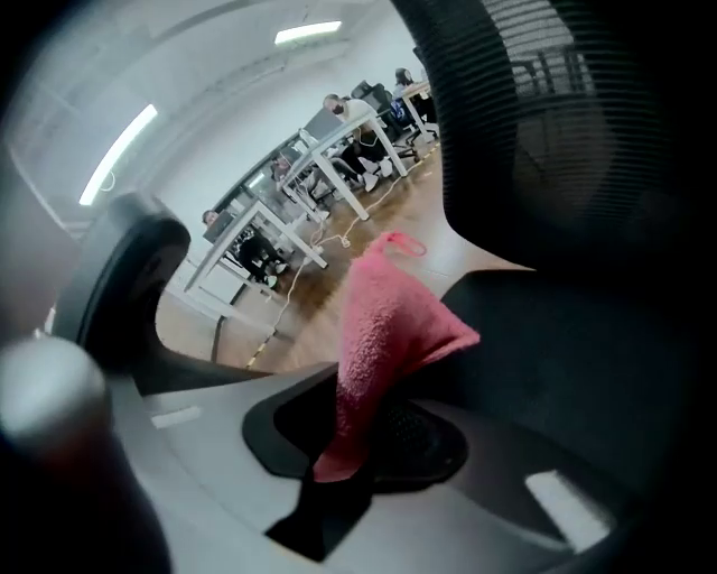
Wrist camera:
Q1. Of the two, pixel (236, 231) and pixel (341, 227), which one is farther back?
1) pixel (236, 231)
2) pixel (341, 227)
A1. 2

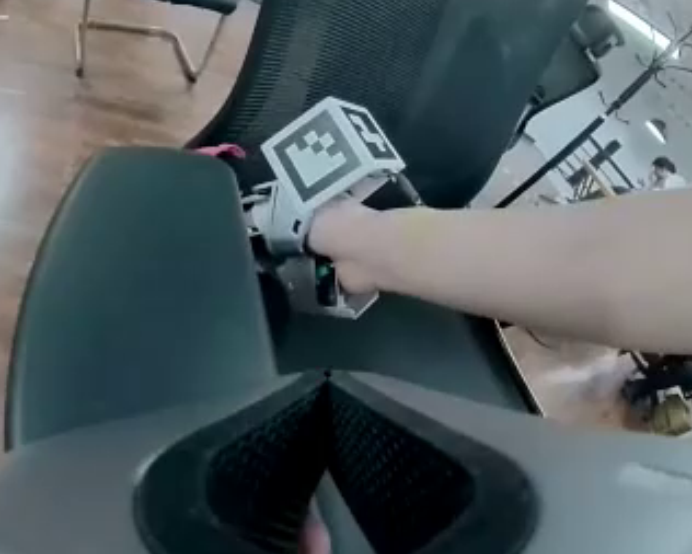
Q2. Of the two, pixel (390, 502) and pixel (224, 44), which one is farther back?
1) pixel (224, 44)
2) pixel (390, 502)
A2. 1

